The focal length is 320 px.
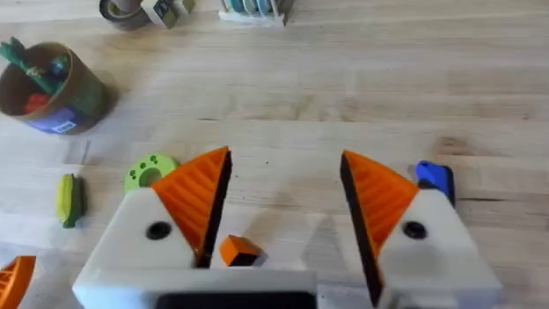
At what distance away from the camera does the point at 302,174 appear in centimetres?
46.0

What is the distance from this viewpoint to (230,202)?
0.470 m

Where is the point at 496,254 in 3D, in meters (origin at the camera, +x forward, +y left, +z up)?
(0.375, -0.261, -0.118)

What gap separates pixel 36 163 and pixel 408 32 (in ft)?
2.197

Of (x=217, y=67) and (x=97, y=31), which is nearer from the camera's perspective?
(x=217, y=67)

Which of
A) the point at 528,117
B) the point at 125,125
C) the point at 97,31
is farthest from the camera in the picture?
the point at 97,31

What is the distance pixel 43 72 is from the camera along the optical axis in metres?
0.536

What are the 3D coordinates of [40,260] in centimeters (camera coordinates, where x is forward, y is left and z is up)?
(50.5, 36.3, -16.4)

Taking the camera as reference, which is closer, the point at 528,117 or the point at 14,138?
the point at 528,117

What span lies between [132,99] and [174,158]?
157 millimetres

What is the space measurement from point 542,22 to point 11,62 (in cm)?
81.4

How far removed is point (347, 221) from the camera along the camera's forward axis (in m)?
0.424

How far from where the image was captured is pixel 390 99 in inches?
18.52

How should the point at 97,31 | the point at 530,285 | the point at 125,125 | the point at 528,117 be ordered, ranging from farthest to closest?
the point at 97,31, the point at 125,125, the point at 528,117, the point at 530,285

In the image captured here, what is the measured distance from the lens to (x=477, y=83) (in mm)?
450

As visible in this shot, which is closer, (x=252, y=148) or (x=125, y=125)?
(x=252, y=148)

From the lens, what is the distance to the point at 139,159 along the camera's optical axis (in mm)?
506

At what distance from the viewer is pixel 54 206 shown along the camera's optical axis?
1.752ft

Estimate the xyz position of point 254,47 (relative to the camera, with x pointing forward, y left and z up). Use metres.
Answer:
(0.558, 0.034, 0.185)

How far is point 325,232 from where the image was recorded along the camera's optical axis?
1.395 feet

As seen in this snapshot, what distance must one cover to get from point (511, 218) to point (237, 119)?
1.286 ft

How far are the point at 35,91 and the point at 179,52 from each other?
25.2 cm

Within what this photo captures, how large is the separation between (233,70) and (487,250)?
44.7 centimetres
